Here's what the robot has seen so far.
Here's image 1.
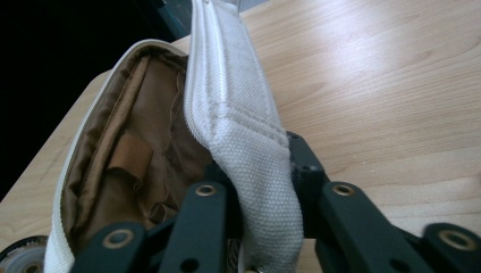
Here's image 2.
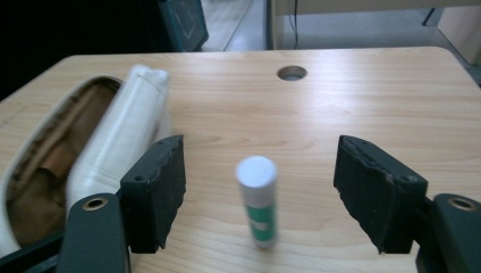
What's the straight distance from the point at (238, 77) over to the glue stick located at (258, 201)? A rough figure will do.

12 in.

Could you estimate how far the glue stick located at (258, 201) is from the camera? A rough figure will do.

6 in.

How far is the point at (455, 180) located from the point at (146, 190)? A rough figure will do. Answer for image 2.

12 in.

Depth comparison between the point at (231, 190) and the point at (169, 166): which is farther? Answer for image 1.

The point at (169, 166).

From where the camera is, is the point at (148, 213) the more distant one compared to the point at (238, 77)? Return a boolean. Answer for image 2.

False

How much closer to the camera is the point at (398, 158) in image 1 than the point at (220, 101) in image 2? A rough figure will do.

9 in.

